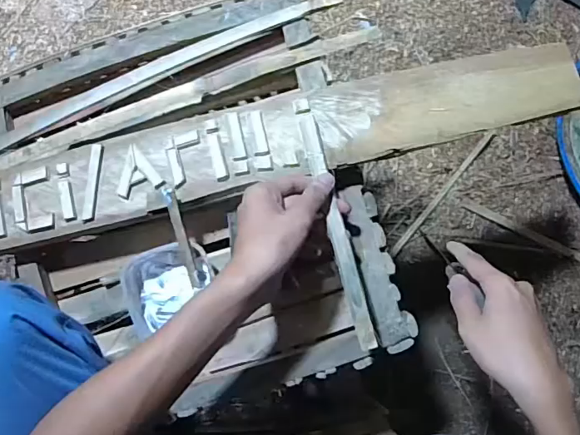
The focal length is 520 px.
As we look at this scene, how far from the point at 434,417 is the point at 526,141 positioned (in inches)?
23.44

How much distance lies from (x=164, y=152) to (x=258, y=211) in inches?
4.96

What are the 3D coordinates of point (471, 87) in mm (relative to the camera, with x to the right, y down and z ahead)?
(189, -135, 500)

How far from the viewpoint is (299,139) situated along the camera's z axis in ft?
1.61

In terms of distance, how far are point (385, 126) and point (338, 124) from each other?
0.05 metres

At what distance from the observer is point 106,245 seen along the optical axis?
54.2 cm

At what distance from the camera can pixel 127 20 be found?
0.94 m

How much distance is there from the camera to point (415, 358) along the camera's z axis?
3.209ft

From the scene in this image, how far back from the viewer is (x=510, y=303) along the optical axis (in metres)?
0.38

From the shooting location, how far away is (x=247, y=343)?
53.5 cm

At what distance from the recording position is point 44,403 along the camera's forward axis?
1.119 ft

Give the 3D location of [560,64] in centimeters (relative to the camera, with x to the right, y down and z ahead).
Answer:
(30.7, -17.0, 50.7)

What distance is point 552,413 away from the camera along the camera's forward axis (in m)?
0.33

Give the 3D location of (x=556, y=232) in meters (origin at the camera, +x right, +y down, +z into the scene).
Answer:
(0.552, 0.041, 0.969)

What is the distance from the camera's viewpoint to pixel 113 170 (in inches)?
19.37

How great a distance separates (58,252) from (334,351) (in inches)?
12.73

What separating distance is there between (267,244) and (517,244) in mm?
729

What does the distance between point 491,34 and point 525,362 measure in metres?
0.86
